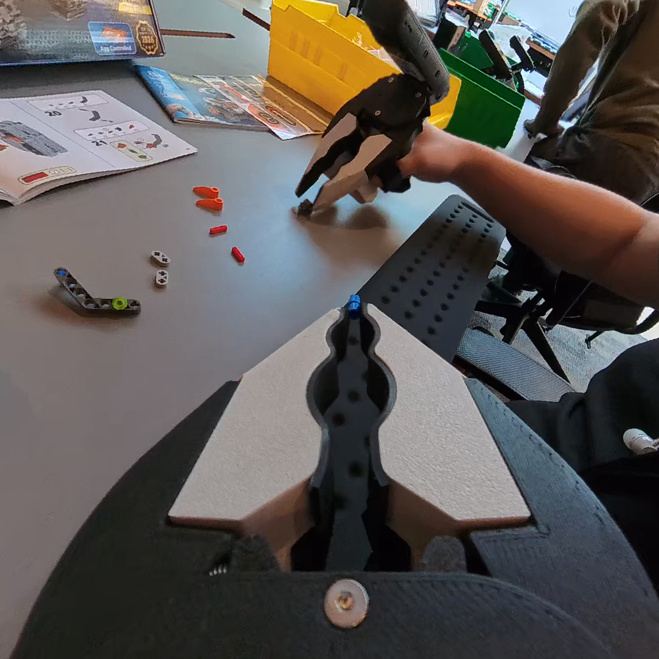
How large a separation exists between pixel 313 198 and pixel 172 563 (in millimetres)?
422

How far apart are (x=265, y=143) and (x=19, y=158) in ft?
0.845

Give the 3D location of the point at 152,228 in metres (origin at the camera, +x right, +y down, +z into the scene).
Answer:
(-0.141, -0.080, 0.317)

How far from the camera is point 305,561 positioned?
0.171 meters

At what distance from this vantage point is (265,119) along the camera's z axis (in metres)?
0.528

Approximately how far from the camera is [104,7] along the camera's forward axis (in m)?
0.423

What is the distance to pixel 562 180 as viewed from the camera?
42.0 cm

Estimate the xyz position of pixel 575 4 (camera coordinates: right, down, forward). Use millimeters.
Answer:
(1915, -2512, 2855)

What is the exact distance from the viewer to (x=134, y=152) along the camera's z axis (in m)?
0.375

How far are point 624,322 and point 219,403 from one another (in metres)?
1.340

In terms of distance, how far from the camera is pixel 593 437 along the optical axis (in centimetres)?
25.4

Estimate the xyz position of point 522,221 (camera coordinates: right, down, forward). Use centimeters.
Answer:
(23.6, -13.0, 44.2)

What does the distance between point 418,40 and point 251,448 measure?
391 mm

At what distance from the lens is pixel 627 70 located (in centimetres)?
87.4

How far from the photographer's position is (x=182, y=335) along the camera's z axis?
0.257m

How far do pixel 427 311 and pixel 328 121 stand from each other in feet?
1.407

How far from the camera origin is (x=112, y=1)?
42.8 centimetres
